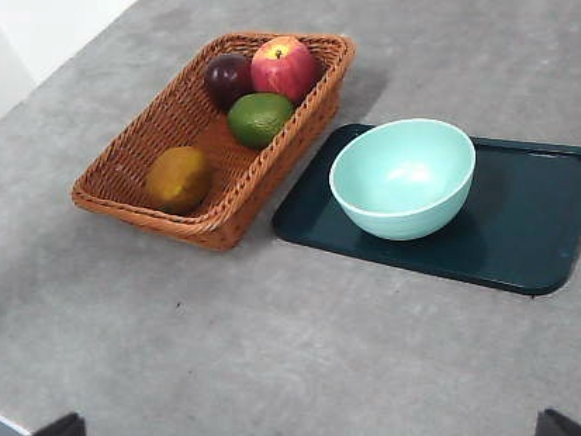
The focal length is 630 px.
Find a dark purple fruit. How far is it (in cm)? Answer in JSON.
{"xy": [227, 80], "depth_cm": 68.0}
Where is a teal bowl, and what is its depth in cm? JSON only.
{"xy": [403, 176], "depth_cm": 57.0}
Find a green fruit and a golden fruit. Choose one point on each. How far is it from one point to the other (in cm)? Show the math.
Green fruit: at (259, 117), depth ≈ 63.0 cm
Golden fruit: at (180, 177), depth ≈ 59.9 cm
Offset in the image plane ≈ 9.7 cm
Depth offset = 63.0 - 59.9 = 3.1 cm
Distance = √(offset in the image plane² + depth offset²) = √(9.7² + 3.1²) = 10.2 cm
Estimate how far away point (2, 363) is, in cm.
58.0
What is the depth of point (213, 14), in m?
0.930
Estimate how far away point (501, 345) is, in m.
0.459
